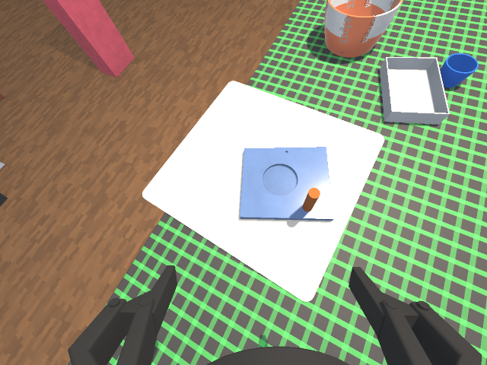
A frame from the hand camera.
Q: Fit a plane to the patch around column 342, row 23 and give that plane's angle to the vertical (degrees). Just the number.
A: 4
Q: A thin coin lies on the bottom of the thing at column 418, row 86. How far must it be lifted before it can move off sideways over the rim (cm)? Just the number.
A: 2
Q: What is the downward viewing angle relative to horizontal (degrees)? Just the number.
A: 66
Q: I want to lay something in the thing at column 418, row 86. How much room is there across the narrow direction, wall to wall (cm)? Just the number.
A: 8
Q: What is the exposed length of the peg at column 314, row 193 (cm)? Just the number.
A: 6
